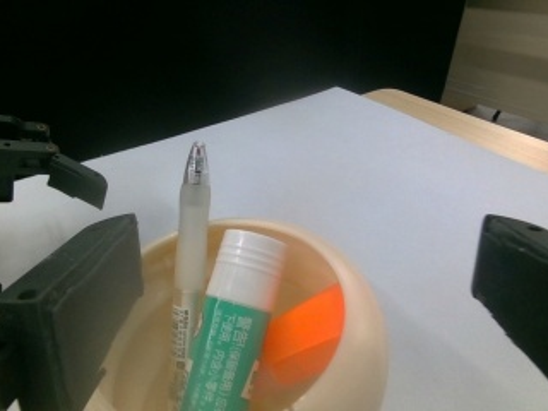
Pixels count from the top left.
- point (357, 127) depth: 0.428 metres.
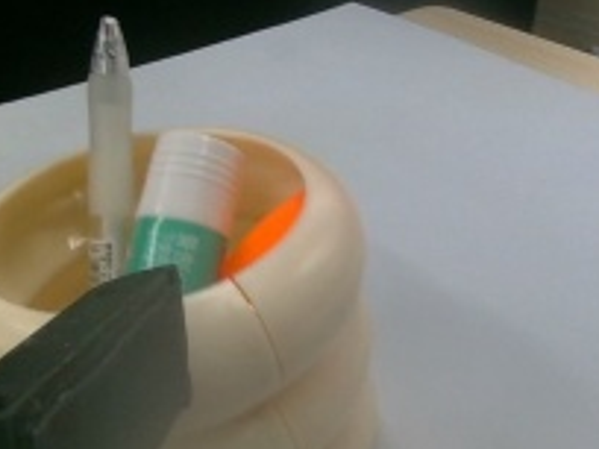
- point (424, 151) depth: 0.365 metres.
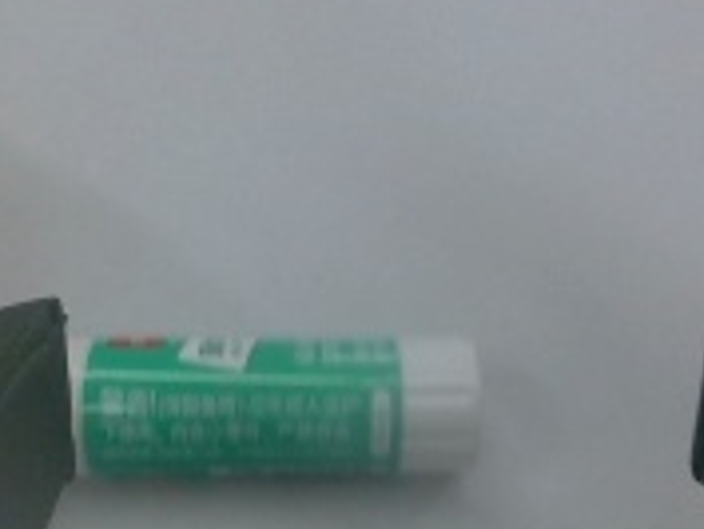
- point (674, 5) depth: 0.268 metres.
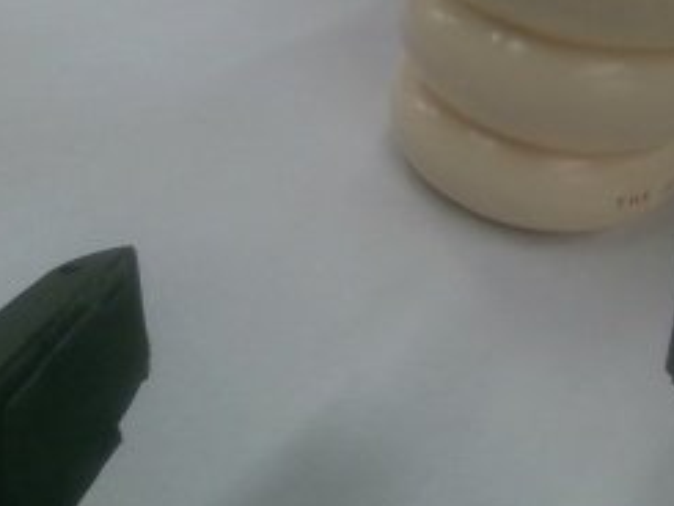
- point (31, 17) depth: 0.266 metres.
